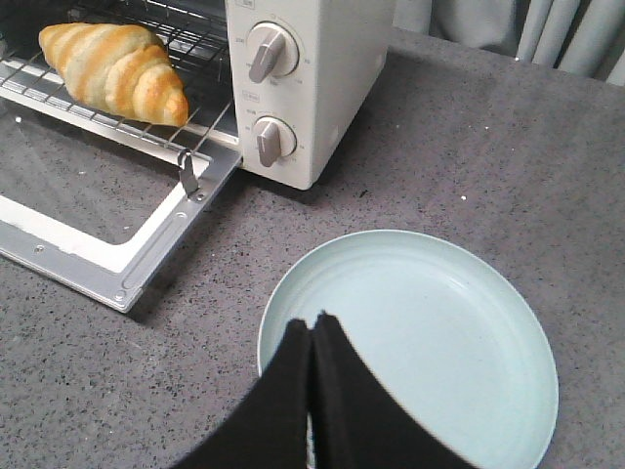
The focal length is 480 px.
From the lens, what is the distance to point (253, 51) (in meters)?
0.314

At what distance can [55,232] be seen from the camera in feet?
1.169

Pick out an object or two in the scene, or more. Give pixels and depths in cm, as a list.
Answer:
- pale green plate [459, 323]: 35.4 cm

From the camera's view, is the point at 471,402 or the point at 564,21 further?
the point at 564,21

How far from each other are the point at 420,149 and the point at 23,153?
1.244ft

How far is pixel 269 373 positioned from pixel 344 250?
0.962 feet

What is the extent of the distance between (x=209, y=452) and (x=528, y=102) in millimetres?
568

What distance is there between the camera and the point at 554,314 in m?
0.372

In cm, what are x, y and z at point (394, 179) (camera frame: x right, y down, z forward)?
(7.4, -4.3, 45.8)

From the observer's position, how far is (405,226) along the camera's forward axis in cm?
42.1

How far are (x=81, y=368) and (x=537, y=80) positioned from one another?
55.5 centimetres

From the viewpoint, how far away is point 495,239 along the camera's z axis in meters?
0.416

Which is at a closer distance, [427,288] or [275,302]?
[275,302]

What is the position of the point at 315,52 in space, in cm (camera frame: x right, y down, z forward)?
(0.0, -10.8, 30.1)

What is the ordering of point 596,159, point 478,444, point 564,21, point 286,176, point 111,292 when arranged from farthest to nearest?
1. point 564,21
2. point 596,159
3. point 286,176
4. point 111,292
5. point 478,444

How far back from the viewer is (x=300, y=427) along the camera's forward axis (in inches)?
2.77

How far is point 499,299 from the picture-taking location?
35.6 centimetres

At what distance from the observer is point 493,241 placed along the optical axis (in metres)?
0.415
